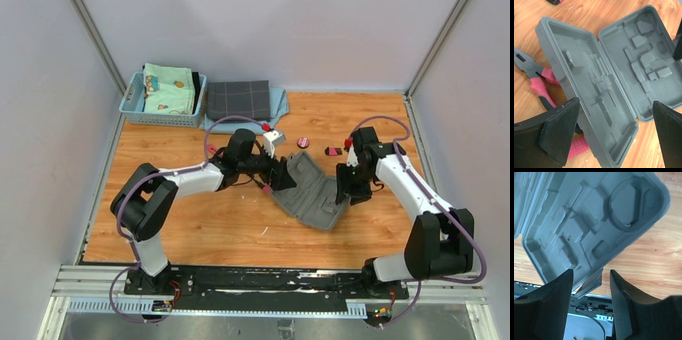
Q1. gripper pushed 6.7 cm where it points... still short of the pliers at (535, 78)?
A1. No.

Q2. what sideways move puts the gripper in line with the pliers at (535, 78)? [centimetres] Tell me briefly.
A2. 11.7 cm to the left or so.

